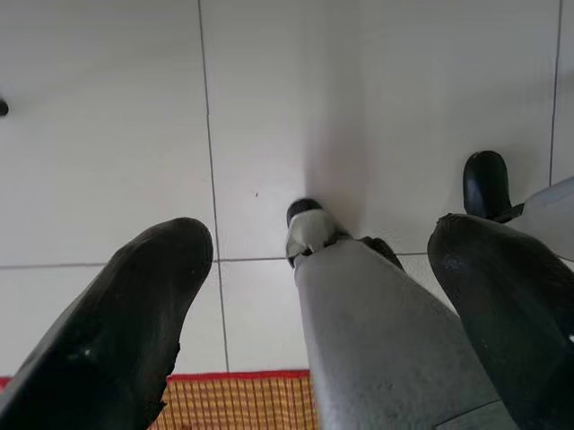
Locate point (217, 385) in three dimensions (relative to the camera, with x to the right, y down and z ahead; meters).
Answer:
(-0.146, 0.330, 0.693)

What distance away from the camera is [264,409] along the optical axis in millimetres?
693

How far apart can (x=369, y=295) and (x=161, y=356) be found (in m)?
0.110

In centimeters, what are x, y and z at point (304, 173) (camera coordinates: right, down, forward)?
(1.9, -6.9, 61.3)

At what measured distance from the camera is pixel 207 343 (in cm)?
66.3

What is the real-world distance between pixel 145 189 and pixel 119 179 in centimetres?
4.9

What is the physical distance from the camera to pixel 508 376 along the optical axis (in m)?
0.073

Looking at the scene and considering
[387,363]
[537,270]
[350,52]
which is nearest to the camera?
[537,270]

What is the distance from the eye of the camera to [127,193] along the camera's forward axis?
0.623 m

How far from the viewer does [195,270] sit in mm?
92

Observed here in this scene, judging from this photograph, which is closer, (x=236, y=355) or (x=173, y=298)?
(x=173, y=298)

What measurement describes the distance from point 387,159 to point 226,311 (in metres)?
0.390

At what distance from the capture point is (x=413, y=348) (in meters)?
0.120

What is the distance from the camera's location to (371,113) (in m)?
0.598

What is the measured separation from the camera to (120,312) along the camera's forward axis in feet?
0.207

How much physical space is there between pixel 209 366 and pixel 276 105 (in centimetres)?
48.2

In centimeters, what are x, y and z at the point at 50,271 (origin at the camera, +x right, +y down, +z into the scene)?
(-44.2, 10.5, 65.3)

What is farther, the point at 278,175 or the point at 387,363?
the point at 278,175

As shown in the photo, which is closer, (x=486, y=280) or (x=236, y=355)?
(x=486, y=280)

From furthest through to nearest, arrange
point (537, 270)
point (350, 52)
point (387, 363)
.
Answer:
point (350, 52), point (387, 363), point (537, 270)

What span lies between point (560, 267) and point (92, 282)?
0.287 feet

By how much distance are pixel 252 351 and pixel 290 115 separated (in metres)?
0.423

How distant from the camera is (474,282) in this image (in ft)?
0.265
